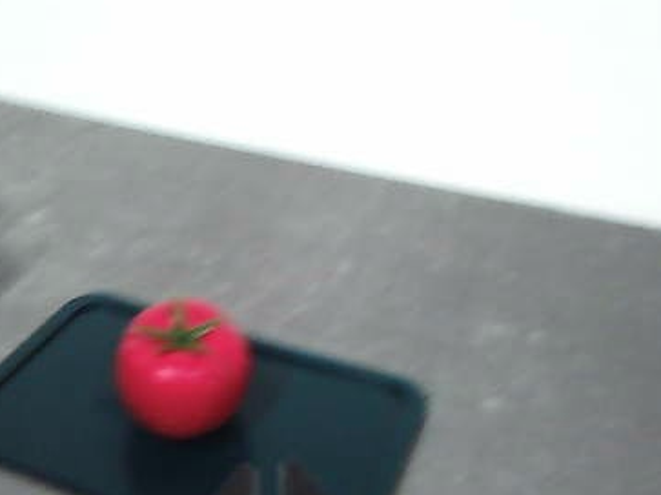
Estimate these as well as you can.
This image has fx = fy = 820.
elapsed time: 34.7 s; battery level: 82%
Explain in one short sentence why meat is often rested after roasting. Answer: Resting lets the juices settle back into the meat so it stays moist when cut.
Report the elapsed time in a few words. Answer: 34.7 seconds
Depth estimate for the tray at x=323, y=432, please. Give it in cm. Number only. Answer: 49.2
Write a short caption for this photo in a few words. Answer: Red tomato on a dark tray
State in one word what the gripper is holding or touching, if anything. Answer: Nothing
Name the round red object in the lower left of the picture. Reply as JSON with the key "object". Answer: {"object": "tomato"}
